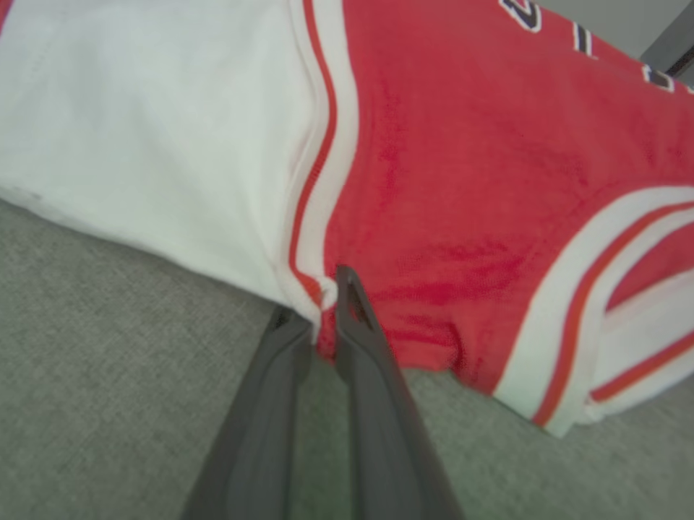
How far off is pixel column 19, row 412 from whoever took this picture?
8.4 centimeters
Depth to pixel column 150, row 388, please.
9.1 centimeters
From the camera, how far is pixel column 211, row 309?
9.8 centimeters
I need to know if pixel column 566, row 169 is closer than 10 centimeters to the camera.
nope
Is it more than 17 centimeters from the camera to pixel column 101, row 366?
nope
